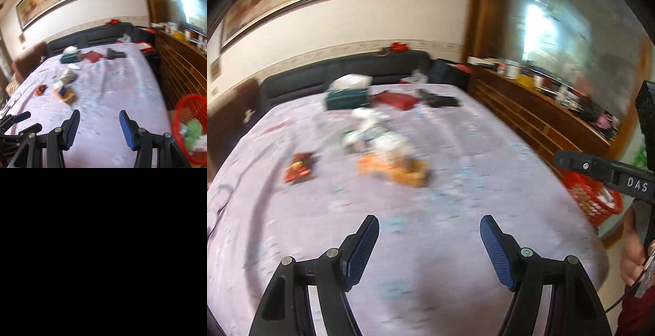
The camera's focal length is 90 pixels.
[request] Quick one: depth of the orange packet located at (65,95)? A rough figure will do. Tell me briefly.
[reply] Somewhere near 31 cm.
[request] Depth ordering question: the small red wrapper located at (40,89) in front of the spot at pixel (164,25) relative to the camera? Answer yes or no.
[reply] Yes.
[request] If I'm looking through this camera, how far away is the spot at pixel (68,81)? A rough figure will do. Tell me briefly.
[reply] I'd estimate 41 cm.
